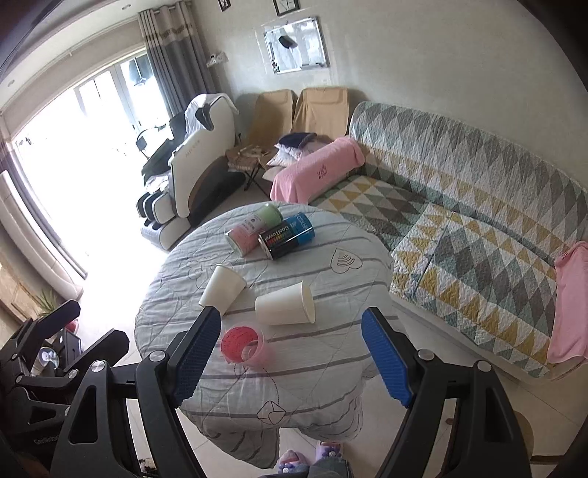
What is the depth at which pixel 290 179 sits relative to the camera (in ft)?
3.382

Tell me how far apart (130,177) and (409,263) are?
2907 millimetres

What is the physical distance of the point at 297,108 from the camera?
1.550m

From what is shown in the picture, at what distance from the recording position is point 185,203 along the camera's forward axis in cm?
168.9

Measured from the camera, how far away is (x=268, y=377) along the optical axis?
0.316 m

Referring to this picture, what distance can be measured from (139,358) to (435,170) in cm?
204.1

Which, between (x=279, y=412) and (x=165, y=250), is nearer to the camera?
(x=279, y=412)

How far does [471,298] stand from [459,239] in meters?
0.293

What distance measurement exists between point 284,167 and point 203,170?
753mm

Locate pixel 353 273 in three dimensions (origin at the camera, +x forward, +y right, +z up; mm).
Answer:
(418, 121, -40)

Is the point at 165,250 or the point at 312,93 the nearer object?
the point at 312,93

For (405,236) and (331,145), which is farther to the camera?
(331,145)

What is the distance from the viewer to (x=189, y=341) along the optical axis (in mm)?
85

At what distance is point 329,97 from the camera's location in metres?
1.292

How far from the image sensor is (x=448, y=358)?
29.90 inches

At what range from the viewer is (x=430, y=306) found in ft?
2.440

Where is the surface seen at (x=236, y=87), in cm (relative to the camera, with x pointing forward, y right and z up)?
(195.4, -58.0, 180.3)
